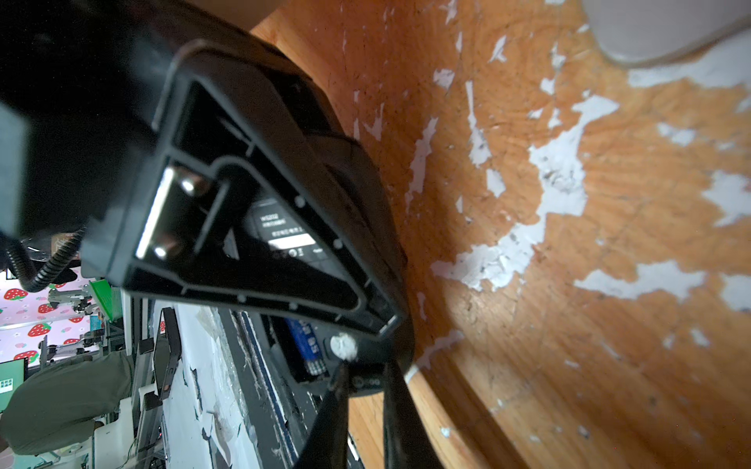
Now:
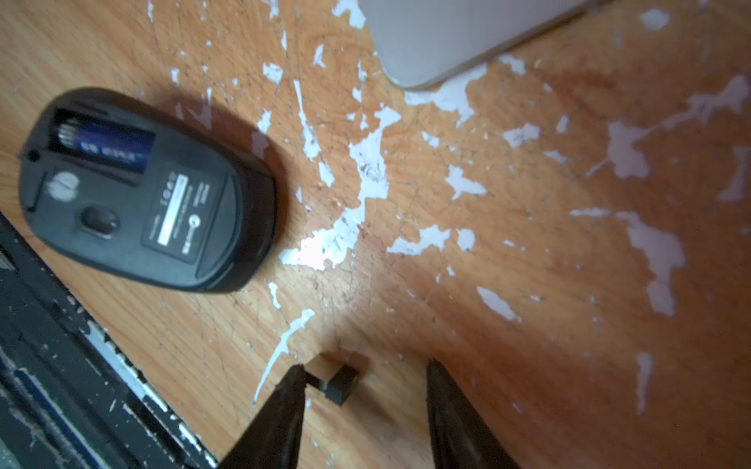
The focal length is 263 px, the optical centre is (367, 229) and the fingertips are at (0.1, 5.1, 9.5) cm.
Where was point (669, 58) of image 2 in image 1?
out of view
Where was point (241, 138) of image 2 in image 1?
[406, 147]
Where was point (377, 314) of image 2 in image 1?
[551, 363]
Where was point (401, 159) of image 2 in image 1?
[612, 164]
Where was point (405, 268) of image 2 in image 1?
[604, 314]
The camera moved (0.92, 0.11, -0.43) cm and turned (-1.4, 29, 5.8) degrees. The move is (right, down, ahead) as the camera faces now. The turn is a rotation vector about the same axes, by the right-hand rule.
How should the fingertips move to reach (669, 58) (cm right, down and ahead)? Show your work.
In image 1: out of view, so can't triangulate
Depth by eye ≈ 7.5 cm
Right of the camera ≈ 8.7 cm
Down from the camera ≈ -4.6 cm
Offset = (right, down, depth) − fingertips = (8.7, -4.6, 7.5) − (0.1, 5.1, 9.5) = (8.6, -9.7, -2.0) cm
Between the fingers? no
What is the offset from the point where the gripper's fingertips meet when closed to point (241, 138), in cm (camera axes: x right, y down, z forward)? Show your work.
In image 1: (406, 147)
Lens distortion: small
Without the rotation = (406, 147) rotated by (1.4, -29, -5.8) degrees = (258, 138)
Disparity in x = 258 − 241 = 17 px
Pixels from centre = 258 − 367 = -109 px
Depth = (focal length × move right − pixels from centre × move ahead) ÷ disparity = (263 × 0.92 − (-109) × (-0.43)) ÷ 17 = (241.96 − 46.87) ÷ 17 = 195.09 ÷ 17 = 11.5 cm
Right of the camera ≈ -5.5 cm
Down from the camera ≈ -3.7 cm
Offset = (right, down, depth) − fingertips = (-5.5, -3.7, 11.5) − (0.1, 5.1, 9.5) = (-5.6, -8.8, 2.0) cm
Between the fingers? no
